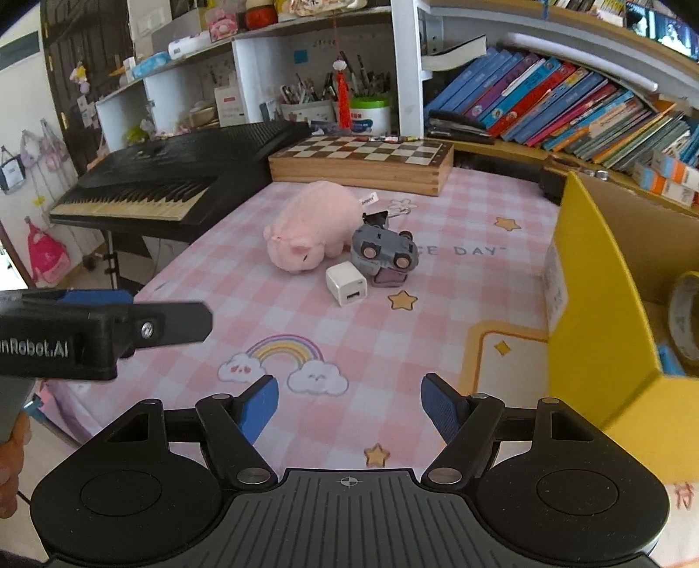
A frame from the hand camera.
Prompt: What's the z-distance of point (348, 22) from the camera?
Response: 22 in

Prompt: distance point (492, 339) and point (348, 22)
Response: 31 in

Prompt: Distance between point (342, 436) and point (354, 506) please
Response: 6 in

